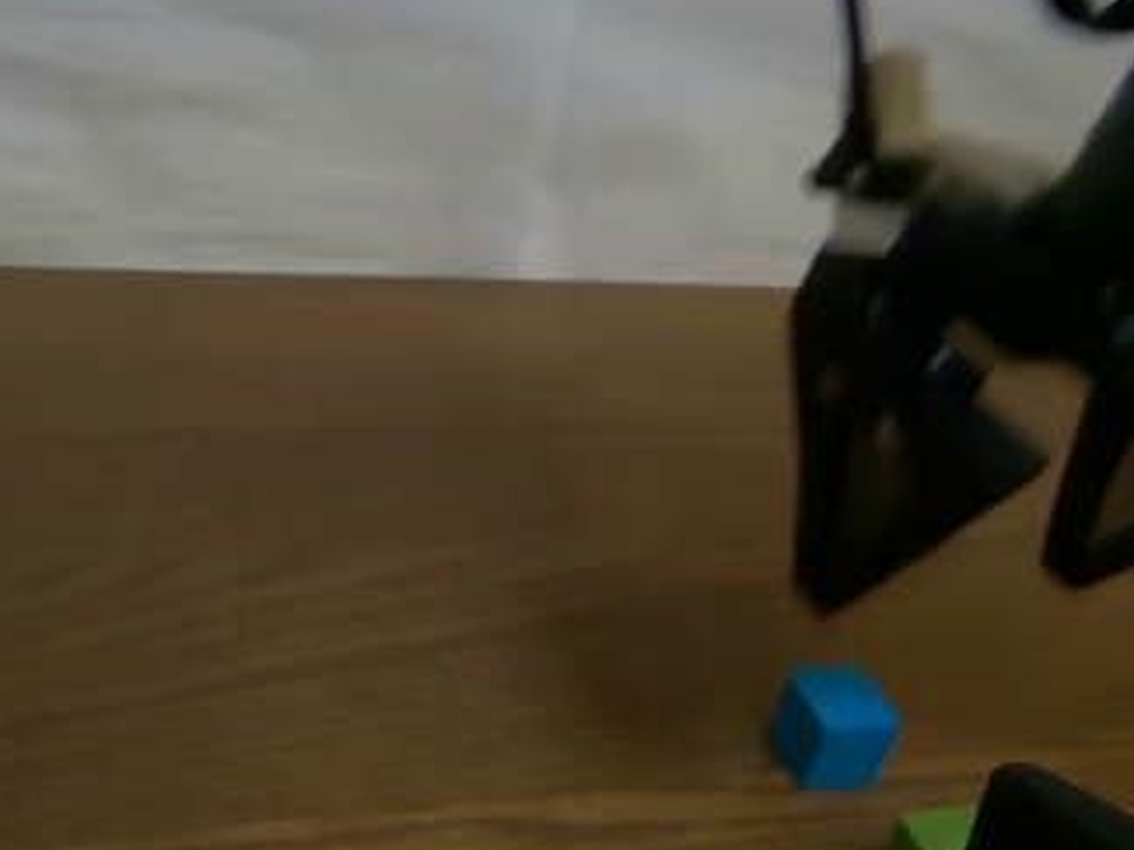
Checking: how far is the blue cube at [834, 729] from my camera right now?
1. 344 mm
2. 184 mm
1
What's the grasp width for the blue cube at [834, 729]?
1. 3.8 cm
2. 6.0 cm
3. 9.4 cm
1
